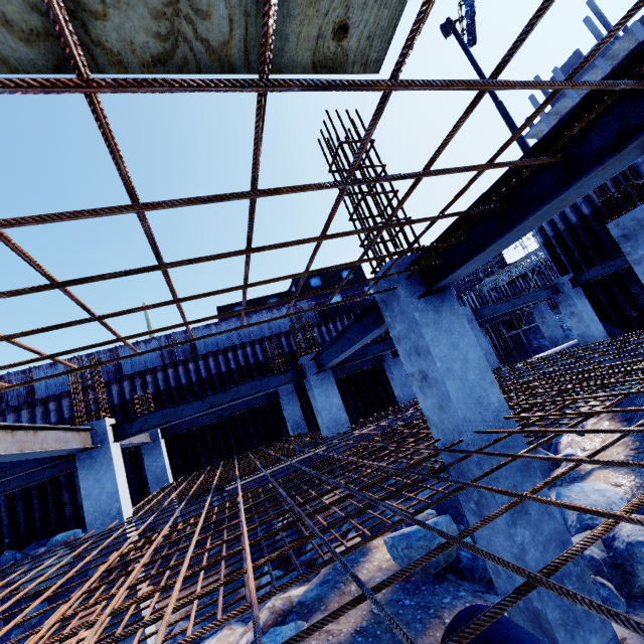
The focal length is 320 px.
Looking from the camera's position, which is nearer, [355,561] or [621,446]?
[355,561]

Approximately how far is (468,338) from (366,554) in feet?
18.4

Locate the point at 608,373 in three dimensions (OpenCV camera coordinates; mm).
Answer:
(3183, 576, 3580)

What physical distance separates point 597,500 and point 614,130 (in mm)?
5772

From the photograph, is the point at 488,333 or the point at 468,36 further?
the point at 488,333

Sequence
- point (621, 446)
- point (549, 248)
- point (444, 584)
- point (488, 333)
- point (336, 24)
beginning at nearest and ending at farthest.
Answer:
1. point (336, 24)
2. point (444, 584)
3. point (621, 446)
4. point (549, 248)
5. point (488, 333)

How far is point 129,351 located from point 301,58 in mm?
20515

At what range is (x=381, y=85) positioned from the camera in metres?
1.05

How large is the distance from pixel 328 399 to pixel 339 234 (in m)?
6.53

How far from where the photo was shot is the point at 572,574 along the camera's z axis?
2977mm

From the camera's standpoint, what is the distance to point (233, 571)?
3.39 metres

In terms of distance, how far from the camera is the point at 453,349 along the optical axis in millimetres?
3428

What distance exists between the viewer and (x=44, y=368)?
55.7ft

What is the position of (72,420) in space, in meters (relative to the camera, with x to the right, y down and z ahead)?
(-11.32, 4.46, 14.63)

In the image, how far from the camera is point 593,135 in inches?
74.5

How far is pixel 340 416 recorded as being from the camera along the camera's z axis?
7938 millimetres

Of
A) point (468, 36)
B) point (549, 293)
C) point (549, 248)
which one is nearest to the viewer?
point (549, 293)

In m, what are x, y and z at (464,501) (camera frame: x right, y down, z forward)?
(1.54, 1.94, 3.47)

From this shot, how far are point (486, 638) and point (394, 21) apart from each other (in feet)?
10.1

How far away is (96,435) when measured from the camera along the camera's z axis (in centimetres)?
654

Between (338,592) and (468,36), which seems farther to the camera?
(468,36)

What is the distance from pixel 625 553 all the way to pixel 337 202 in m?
5.82

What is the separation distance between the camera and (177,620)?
9.21 feet
